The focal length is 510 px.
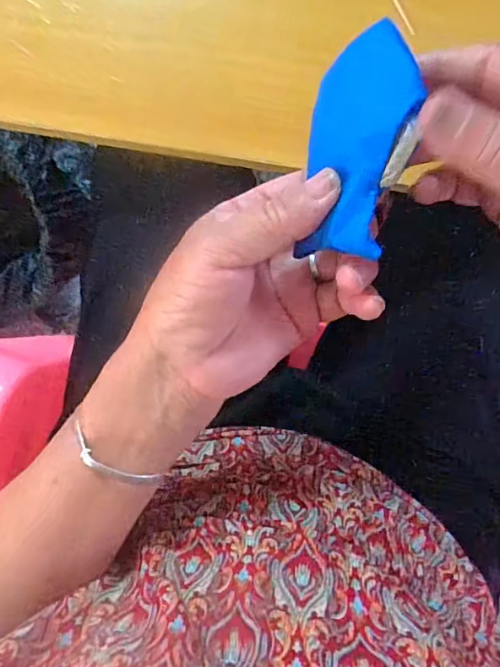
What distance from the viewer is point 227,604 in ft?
0.814

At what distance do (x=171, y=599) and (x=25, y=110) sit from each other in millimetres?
294

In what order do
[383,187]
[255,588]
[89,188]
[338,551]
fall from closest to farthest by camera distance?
[383,187]
[255,588]
[338,551]
[89,188]

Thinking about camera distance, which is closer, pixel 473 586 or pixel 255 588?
pixel 255 588

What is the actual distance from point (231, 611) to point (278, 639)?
2.6 centimetres

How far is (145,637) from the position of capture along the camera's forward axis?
0.736 ft

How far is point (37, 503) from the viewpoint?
9.85 inches

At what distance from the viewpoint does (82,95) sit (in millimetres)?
319

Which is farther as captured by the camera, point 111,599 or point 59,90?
point 59,90

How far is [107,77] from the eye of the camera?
31.9 cm

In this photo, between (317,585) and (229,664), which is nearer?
(229,664)

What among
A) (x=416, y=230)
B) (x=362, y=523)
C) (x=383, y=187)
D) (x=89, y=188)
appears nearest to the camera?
(x=383, y=187)

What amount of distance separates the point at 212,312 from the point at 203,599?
0.145m

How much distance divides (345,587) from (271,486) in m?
0.076

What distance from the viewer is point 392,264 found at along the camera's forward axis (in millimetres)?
428

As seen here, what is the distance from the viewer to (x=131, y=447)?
0.246 m

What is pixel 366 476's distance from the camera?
34.8cm

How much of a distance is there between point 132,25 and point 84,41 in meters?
0.031

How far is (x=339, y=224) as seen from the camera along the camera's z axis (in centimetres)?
21.4

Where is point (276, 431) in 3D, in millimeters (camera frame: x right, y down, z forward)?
(19, 72, 370)

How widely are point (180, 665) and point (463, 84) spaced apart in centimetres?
26.6

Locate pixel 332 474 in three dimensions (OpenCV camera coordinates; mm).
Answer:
(56, 95, 341)

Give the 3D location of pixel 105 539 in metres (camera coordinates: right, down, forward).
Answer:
(-0.075, 0.108, 0.264)
